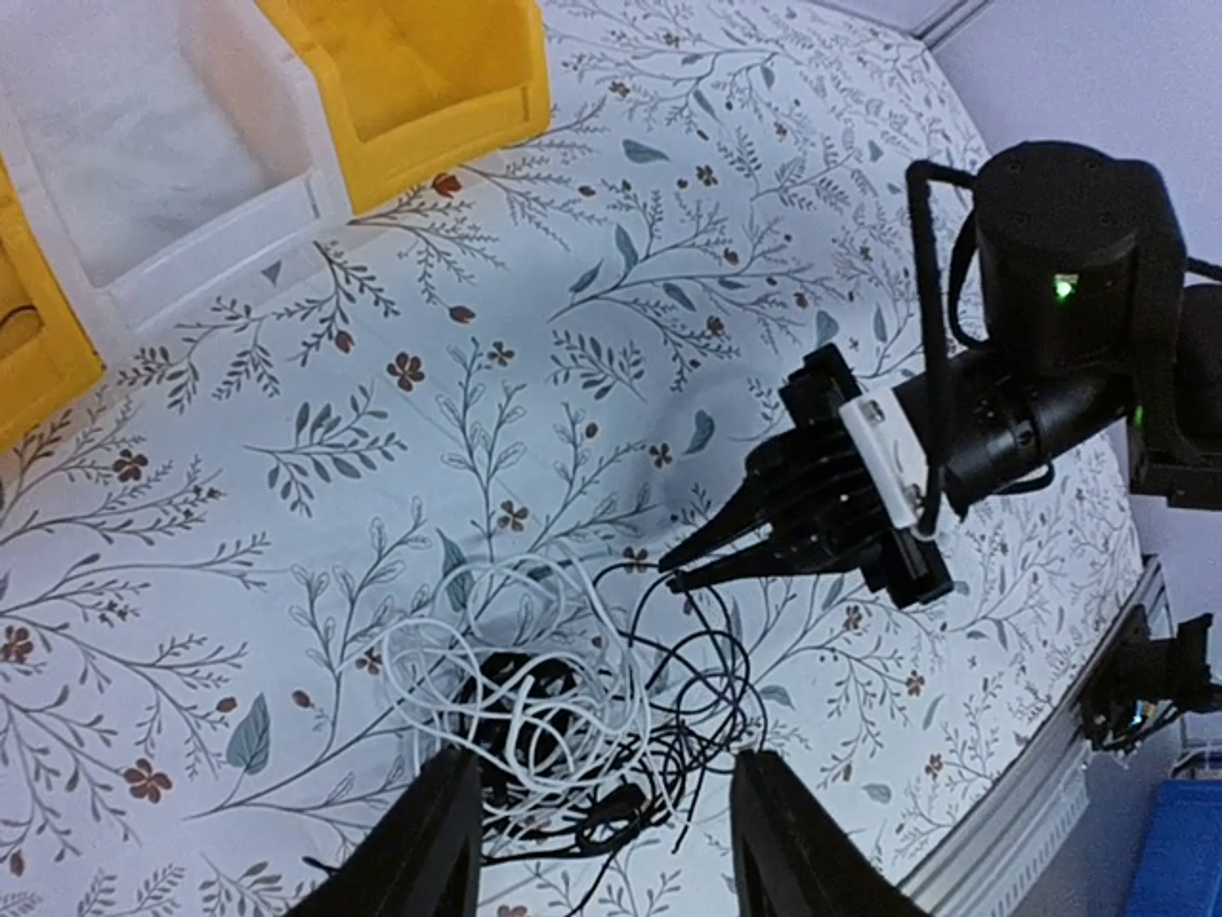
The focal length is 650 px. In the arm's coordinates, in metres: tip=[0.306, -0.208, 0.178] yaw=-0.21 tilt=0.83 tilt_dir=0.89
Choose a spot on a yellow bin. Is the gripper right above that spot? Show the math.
Yellow bin: at (430, 85)
Where the gripper would land: (415, 682)
Error right in the picture ≈ -0.024 m (measured parallel to the ground, though from here the point appears right of the landing spot)
Error up in the picture ≈ 0.305 m
Picture right, in the arm's axes = (cos(yaw), sin(yaw)) = (cos(-0.21), sin(-0.21)) = (0.978, -0.208)
Picture up, in the arm's axes = (-sin(yaw), cos(yaw)) = (0.208, 0.978)
Move = error right × picture right + error up × picture up = -0.024 × (0.978, -0.208) + 0.305 × (0.208, 0.978) = (0.040, 0.303) m
Goal = tip + move = (0.306, -0.208) + (0.040, 0.303) = (0.346, 0.095) m
Distance to move = √(0.040² + 0.303²) = 0.306 m
Lined up (within 0.02 m)? 0.306 ≥ 0.02, so no
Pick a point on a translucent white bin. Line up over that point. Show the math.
Translucent white bin: at (167, 151)
Where the gripper would land: (415, 682)
Error right in the picture ≈ -0.151 m
Error up in the picture ≈ 0.231 m
Picture right, in the arm's axes = (cos(yaw), sin(yaw)) = (cos(-0.21), sin(-0.21)) = (0.978, -0.208)
Picture up, in the arm's axes = (-sin(yaw), cos(yaw)) = (0.208, 0.978)
Move = error right × picture right + error up × picture up = -0.151 × (0.978, -0.208) + 0.231 × (0.208, 0.978) = (-0.100, 0.257) m
Goal = tip + move = (0.306, -0.208) + (-0.100, 0.257) = (0.206, 0.049) m
Distance to move = √((-0.100)² + 0.257²) = 0.276 m
Lined up already (within 0.02 m)? 0.276 ≥ 0.02, so no
